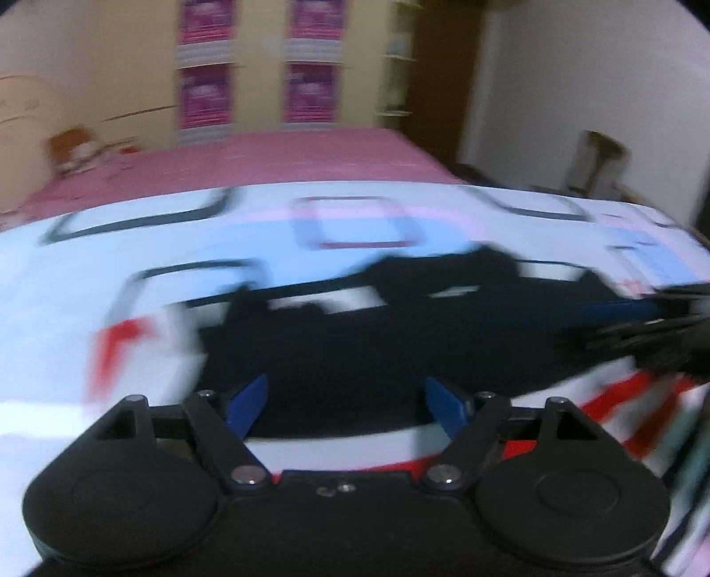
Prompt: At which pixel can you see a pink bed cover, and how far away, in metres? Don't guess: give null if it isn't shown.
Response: (266, 160), 1.29 m

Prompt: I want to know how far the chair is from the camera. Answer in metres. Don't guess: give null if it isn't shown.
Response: about 1.69 m

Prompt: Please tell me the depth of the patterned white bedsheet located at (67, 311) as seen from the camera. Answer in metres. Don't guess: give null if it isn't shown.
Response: about 0.19 m

